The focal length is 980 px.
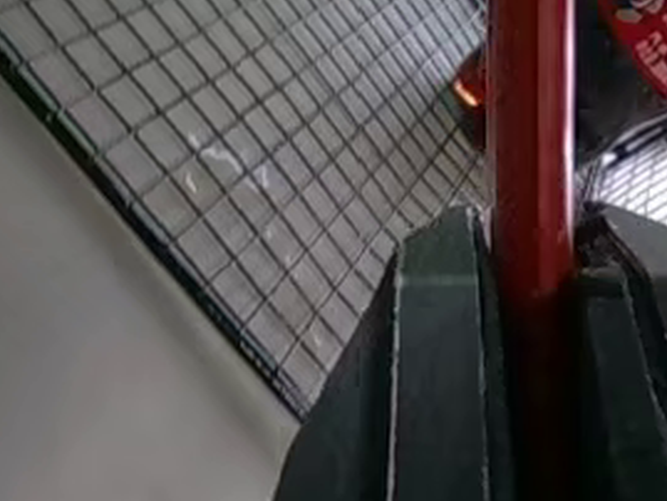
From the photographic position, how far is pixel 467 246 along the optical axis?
8.5cm

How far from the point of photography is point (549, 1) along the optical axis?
3.09 inches

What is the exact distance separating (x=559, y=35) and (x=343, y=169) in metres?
0.198

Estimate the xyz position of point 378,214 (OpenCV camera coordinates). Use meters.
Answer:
(0.013, -0.010, 0.279)

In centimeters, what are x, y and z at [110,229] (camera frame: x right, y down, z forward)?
(-4.5, -0.5, 20.4)

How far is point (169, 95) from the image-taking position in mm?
232

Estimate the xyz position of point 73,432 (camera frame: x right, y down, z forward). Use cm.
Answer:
(-4.5, 3.1, 17.9)

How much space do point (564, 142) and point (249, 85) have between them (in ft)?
0.617

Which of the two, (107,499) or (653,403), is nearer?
(653,403)

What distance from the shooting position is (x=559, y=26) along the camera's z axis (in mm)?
78

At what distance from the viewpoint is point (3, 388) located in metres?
0.172

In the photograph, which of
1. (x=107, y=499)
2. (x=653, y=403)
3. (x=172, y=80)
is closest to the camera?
(x=653, y=403)

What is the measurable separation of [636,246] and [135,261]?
14.1cm

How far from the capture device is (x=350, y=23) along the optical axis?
318mm

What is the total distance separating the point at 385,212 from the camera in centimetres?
28.2

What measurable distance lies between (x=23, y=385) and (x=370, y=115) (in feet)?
0.512

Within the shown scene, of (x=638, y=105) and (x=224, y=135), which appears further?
(x=638, y=105)

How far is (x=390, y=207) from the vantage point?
286mm

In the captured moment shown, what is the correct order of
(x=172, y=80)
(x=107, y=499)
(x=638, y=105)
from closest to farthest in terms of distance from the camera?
1. (x=107, y=499)
2. (x=172, y=80)
3. (x=638, y=105)

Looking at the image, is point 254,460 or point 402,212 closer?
point 254,460

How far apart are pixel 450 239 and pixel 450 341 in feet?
0.051

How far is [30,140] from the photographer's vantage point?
0.198 metres
